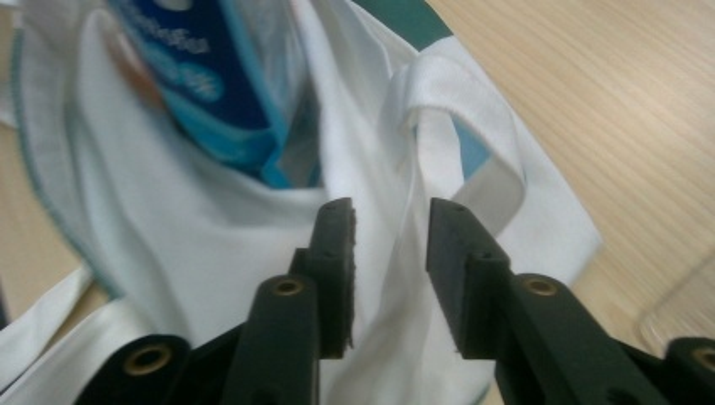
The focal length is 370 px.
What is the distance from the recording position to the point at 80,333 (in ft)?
0.60

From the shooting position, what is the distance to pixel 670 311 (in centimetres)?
17.8

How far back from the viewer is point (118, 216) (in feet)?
0.65

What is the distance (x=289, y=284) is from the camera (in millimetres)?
70

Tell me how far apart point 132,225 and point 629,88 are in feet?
1.02

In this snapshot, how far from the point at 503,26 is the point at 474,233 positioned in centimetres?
23.2

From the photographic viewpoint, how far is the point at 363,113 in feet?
0.73

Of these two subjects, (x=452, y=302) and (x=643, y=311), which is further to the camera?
(x=643, y=311)

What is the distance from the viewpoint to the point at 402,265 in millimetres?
185

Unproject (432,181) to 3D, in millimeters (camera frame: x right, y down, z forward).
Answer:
(41, -11, 198)

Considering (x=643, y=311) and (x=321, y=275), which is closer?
(x=321, y=275)

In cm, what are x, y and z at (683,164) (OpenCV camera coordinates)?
(18.8, -2.2, 21.0)

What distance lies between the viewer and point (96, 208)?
0.20 meters

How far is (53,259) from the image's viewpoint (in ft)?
0.67

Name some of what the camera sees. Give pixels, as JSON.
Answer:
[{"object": "packet", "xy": [209, 86]}]

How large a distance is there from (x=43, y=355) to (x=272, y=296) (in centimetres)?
19.2

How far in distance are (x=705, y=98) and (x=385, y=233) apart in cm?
22.1
